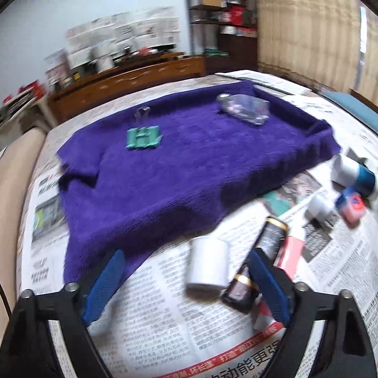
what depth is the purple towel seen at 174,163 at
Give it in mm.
Close to 199 mm.
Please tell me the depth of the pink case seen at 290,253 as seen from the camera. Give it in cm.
Maybe 11.3 cm.
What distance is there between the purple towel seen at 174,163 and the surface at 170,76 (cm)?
It's about 207.2 cm.
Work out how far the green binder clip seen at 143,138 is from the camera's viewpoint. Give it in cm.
Somewhere near 22.2 cm.
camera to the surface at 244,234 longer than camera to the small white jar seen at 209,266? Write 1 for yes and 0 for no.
1
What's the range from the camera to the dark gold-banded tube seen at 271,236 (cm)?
I'd estimate 12.6 cm.
